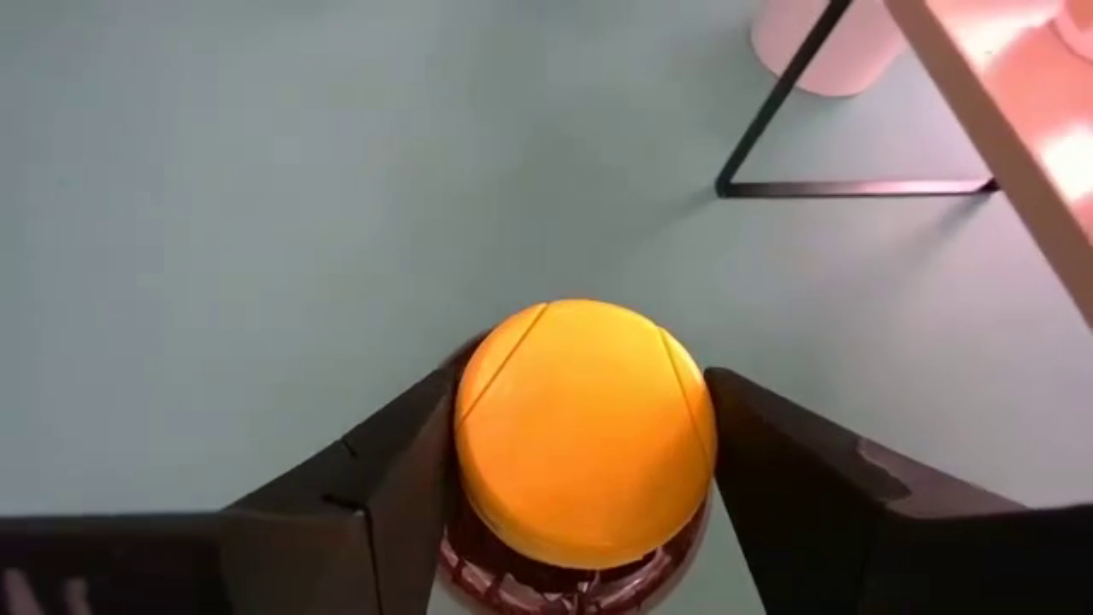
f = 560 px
<question>How much jaw opening does the yellow lid seen at 586,434 require? Answer in centimetres. A rough figure will do. Write numbers in words.</question>
<answer>Four centimetres</answer>
<question>Tell me the distance from the viewpoint to the yellow lid seen at 586,434. Answer in centimetres. A rough figure will do. Write numbers in words.</question>
<answer>Nine centimetres</answer>
